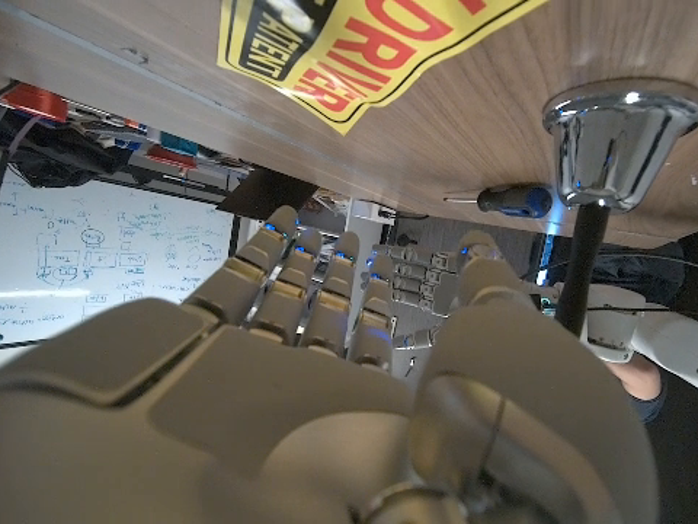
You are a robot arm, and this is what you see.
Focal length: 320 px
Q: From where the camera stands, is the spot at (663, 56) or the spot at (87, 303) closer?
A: spot at (663, 56)
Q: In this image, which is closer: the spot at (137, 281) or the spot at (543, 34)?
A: spot at (543, 34)
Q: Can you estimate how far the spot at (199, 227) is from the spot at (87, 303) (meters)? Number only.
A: 0.65
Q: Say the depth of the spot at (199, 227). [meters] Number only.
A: 2.13
